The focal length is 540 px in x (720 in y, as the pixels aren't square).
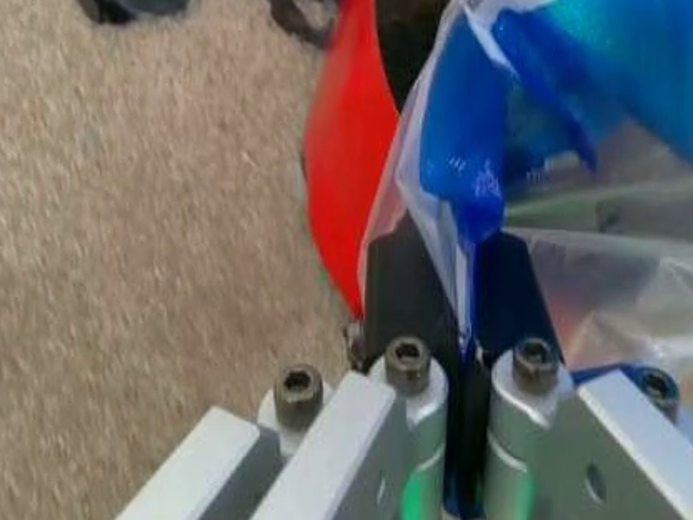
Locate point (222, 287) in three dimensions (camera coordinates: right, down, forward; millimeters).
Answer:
(-71, 11, 324)

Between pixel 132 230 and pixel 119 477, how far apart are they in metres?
0.099

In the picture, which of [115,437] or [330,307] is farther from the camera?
[330,307]

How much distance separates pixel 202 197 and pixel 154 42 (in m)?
0.082

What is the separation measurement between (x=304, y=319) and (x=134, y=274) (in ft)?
0.319

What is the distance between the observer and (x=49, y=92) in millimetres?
319

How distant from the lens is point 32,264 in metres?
0.297

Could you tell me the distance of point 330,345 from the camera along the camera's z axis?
1.102 feet

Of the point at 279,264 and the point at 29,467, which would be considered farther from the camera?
the point at 279,264

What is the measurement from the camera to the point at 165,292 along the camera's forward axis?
12.37 inches

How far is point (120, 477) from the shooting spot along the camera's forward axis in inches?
11.24

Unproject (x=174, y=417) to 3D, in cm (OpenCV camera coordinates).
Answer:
(-9.1, 6.2, 30.0)

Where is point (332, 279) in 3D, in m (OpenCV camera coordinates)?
(-0.008, 0.008, 0.337)

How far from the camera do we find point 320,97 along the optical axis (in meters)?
0.309

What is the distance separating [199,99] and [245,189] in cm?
5.2

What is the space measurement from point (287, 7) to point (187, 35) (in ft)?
0.229

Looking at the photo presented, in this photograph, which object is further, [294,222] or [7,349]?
[294,222]

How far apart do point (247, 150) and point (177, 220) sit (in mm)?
55

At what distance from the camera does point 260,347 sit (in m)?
0.323

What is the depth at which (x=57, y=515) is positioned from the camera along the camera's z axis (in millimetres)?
274

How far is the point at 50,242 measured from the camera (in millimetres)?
302
